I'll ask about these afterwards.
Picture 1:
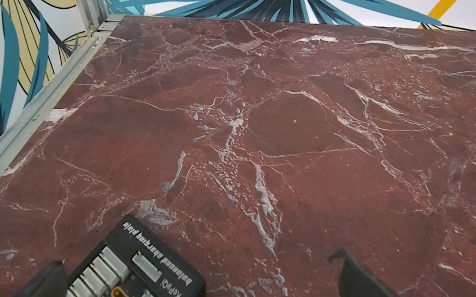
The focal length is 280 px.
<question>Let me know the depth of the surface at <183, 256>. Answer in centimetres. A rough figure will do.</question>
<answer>19</answer>
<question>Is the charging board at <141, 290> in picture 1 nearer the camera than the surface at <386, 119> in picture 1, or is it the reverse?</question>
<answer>charging board at <141, 290> in picture 1</answer>
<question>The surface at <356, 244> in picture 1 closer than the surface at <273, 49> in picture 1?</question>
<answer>yes</answer>
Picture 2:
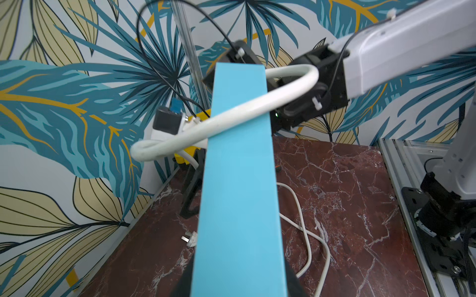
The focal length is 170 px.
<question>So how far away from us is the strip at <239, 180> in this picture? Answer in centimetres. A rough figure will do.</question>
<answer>7</answer>
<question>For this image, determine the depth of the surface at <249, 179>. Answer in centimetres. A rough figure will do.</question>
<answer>7</answer>
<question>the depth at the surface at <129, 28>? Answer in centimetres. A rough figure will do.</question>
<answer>48</answer>
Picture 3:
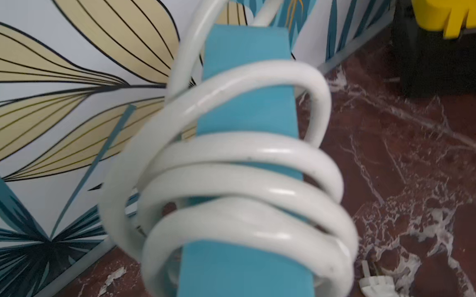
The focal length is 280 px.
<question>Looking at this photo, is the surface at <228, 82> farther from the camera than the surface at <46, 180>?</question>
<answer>no</answer>
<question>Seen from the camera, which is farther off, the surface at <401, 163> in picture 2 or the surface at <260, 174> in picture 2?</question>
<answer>surface at <401, 163> in picture 2</answer>
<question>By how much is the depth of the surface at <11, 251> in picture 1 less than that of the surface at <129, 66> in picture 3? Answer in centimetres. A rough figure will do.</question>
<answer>14</answer>
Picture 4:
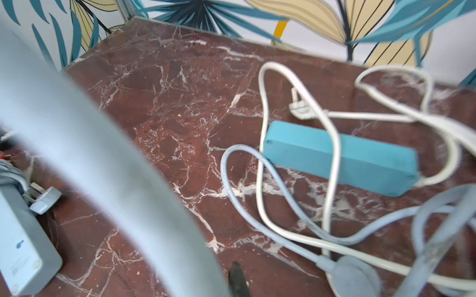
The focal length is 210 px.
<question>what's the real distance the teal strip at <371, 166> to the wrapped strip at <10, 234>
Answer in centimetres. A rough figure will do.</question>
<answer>43</answer>
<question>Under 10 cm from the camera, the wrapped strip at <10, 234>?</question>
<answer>no</answer>
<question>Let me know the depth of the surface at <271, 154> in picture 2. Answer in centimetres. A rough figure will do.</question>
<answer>8</answer>
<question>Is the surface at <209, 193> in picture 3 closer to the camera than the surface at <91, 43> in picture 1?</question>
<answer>yes</answer>
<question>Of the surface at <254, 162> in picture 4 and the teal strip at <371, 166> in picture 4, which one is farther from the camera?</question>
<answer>surface at <254, 162> in picture 4</answer>
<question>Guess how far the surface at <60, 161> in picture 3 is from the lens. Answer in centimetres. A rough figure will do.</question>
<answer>33</answer>
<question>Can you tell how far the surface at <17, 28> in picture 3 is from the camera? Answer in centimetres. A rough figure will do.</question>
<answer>25</answer>
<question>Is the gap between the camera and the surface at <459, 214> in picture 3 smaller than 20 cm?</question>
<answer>no</answer>
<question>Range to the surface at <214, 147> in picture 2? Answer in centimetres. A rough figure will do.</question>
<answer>8</answer>
